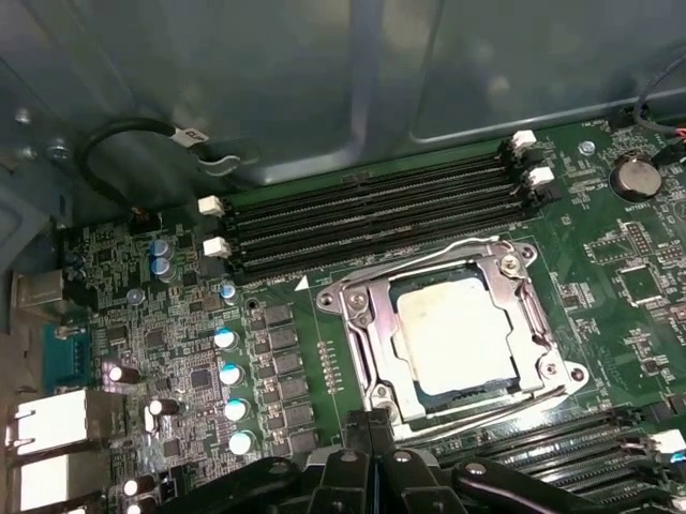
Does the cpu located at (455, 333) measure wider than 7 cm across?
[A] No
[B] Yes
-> [A]
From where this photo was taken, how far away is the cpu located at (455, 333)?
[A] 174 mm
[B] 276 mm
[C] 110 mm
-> [A]
